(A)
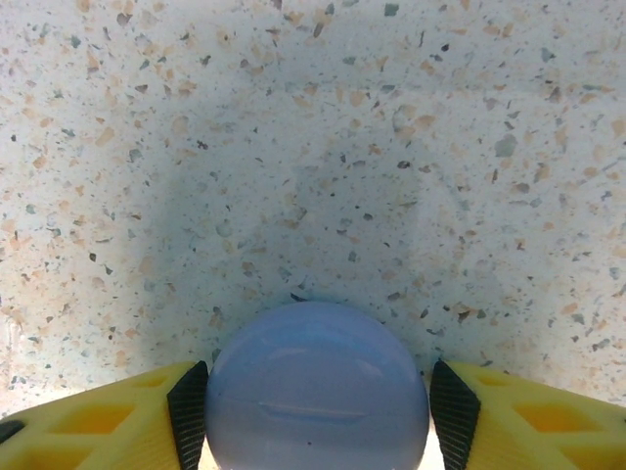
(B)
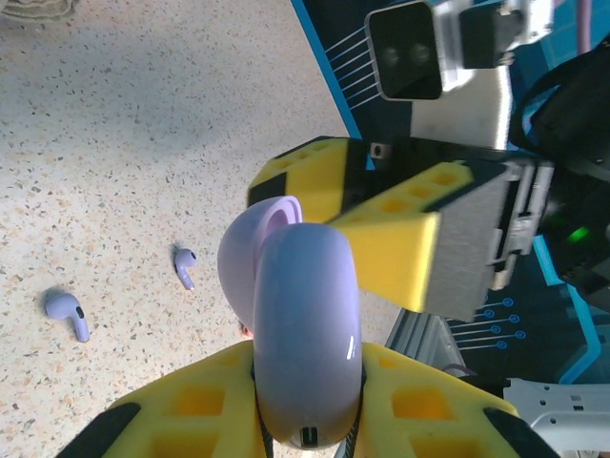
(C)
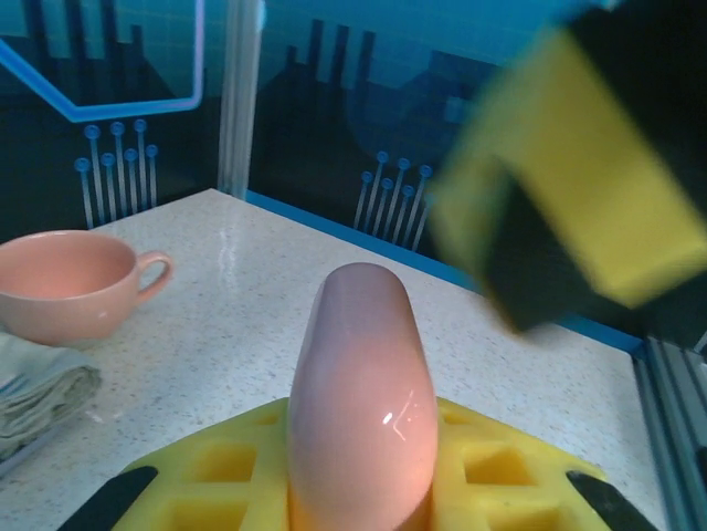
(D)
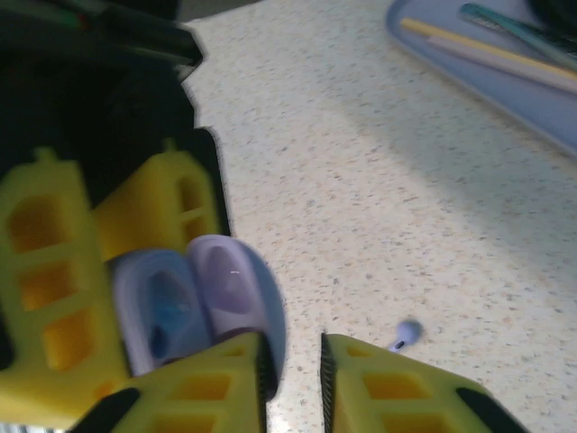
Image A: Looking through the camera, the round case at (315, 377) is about 0.073m away.
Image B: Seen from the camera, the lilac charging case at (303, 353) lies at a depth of 0.062m.
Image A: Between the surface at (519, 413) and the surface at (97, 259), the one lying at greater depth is the surface at (97, 259).
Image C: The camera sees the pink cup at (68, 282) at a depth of 0.419m.
